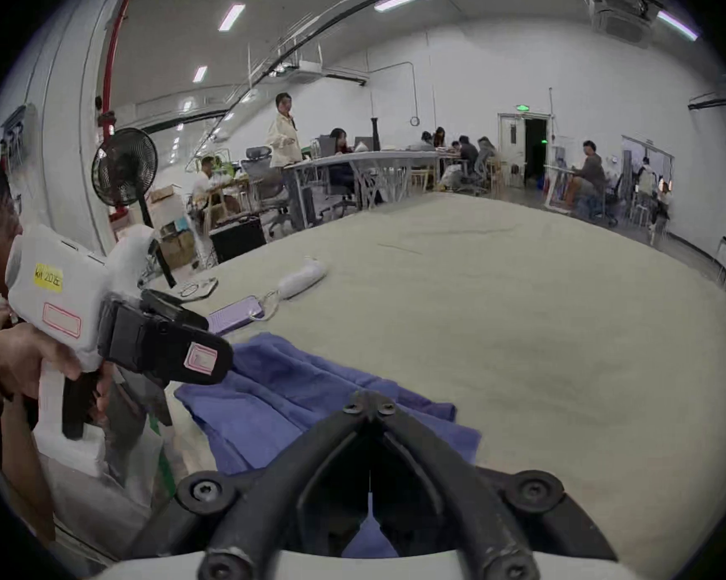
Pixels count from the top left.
farthest of pixel [508, 410] and pixel [467, 106]: Pixel [467, 106].
distance camera to pixel [447, 381]: 241mm.
more distant of pixel [401, 263] / pixel [470, 389]: Pixel [401, 263].
pixel [326, 148] range from camera: 1849mm.
